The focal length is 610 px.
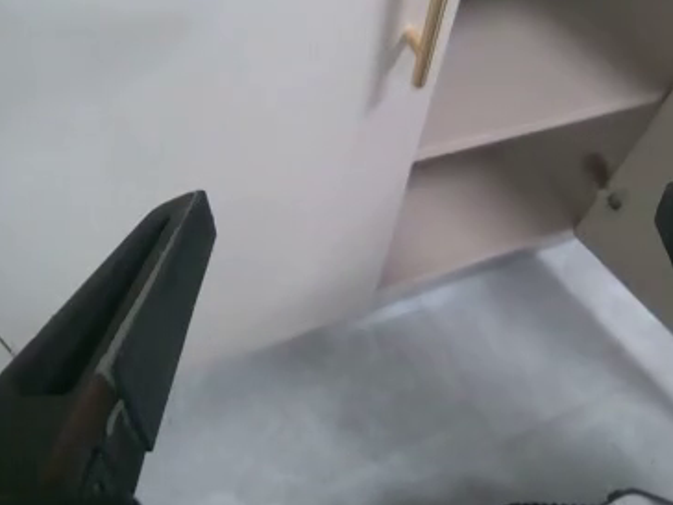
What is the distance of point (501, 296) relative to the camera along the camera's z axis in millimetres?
1041

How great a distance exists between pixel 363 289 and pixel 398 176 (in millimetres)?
209

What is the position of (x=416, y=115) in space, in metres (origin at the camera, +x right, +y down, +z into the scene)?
(0.070, -0.119, 0.517)

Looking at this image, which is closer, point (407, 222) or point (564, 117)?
point (564, 117)

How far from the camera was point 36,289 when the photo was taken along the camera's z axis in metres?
0.500

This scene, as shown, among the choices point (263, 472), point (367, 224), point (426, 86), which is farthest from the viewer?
point (263, 472)

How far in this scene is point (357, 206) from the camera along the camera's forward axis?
23.51 inches

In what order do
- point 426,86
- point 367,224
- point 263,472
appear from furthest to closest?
point 263,472
point 367,224
point 426,86

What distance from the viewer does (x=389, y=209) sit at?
62.6 cm

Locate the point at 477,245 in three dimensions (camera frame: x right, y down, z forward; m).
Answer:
(0.223, -0.012, 0.937)

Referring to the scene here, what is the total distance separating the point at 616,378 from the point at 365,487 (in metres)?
0.475

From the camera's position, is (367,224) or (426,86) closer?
(426,86)

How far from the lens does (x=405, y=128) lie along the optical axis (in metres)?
0.527

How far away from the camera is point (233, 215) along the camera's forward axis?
52.6cm

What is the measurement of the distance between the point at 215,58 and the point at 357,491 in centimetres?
65.7

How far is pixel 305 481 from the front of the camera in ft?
2.778

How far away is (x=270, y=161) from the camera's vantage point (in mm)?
489

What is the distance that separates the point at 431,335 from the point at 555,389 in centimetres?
22.3

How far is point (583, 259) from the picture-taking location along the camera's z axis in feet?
3.629

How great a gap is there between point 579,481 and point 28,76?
2.917ft

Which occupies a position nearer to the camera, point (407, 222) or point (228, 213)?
point (228, 213)

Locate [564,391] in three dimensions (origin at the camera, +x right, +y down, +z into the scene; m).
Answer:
(0.376, 0.229, 0.970)

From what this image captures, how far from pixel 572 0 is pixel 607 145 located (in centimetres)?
21.5
